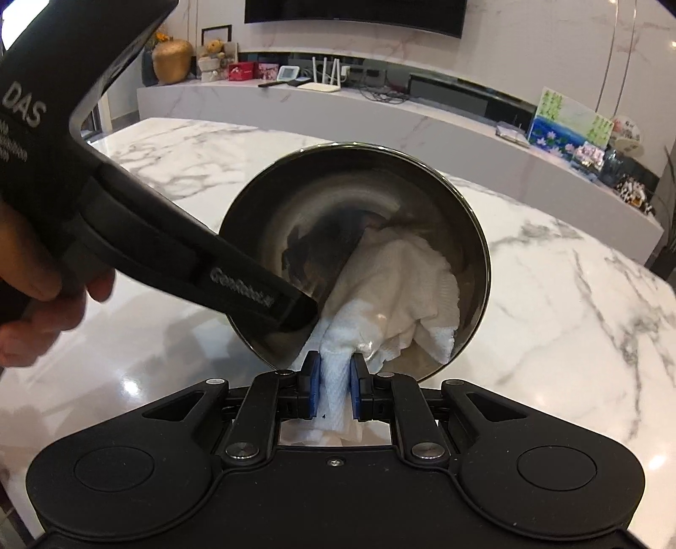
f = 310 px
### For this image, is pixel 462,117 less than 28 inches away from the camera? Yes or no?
no

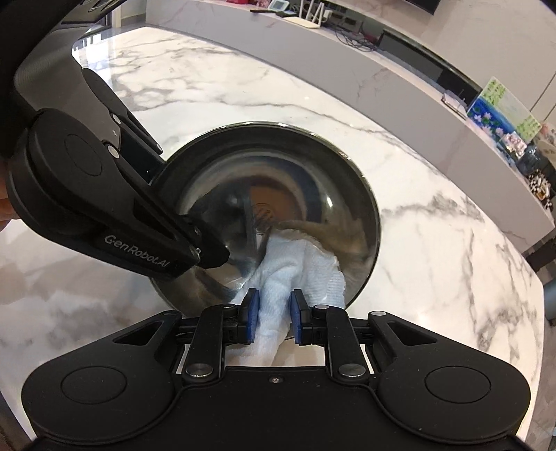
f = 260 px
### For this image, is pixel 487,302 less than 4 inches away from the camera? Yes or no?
no

